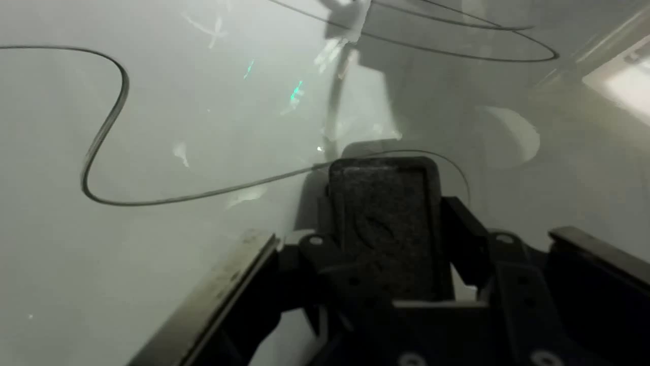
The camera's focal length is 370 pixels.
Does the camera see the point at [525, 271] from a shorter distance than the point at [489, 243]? yes
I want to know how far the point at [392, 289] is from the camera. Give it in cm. 14.5 centimetres
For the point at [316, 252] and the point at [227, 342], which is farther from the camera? the point at [316, 252]
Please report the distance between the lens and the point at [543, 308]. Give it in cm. 8.7 centimetres
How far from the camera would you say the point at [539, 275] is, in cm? 9.9 centimetres
